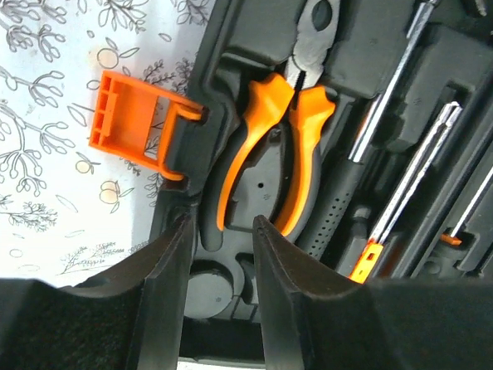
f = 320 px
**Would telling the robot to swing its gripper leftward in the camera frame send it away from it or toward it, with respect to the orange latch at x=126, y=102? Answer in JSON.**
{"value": "toward it"}

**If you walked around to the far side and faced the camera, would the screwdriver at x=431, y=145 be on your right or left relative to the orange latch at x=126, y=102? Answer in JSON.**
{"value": "left"}

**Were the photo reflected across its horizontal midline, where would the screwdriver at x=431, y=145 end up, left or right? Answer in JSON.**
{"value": "right"}

